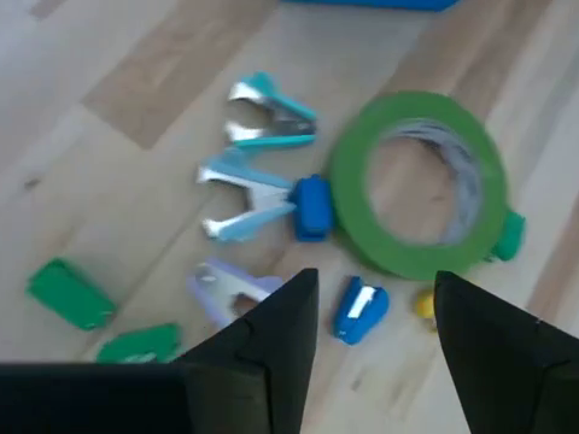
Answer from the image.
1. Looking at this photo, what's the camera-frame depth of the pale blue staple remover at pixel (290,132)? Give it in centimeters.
about 23.8 cm
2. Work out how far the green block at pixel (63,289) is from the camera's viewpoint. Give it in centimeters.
about 18.6 cm
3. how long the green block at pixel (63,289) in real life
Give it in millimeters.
about 40 mm
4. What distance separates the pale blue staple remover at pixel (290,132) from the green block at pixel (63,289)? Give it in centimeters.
about 14.4 cm
